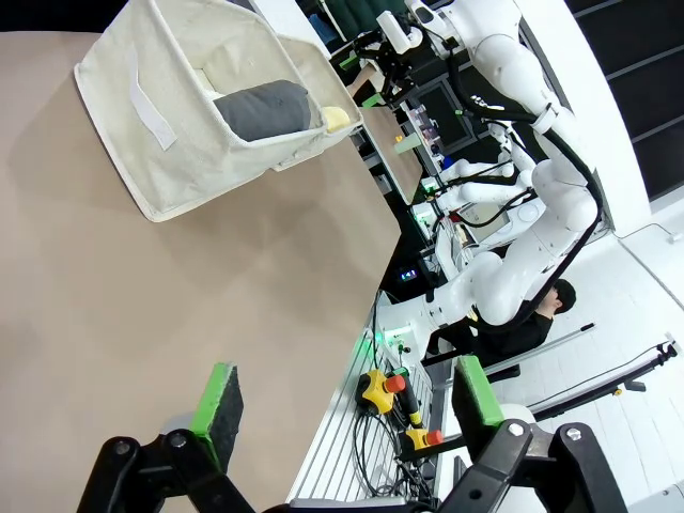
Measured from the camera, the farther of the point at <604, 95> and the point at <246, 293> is the point at <604, 95>.
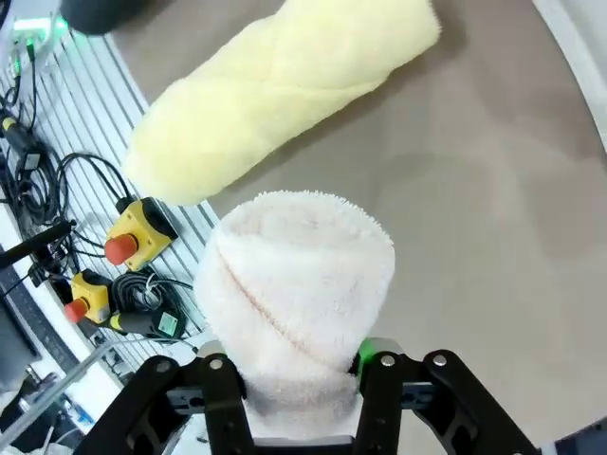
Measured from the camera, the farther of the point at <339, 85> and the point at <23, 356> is the point at <23, 356>.
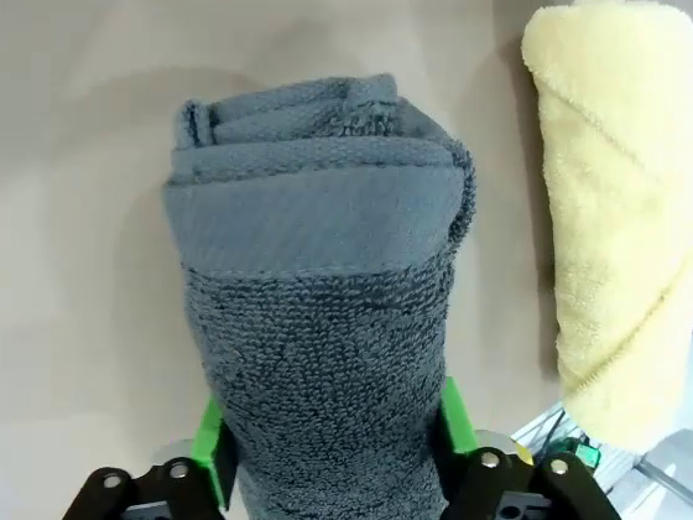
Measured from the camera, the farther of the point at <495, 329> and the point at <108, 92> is the point at <495, 329>.
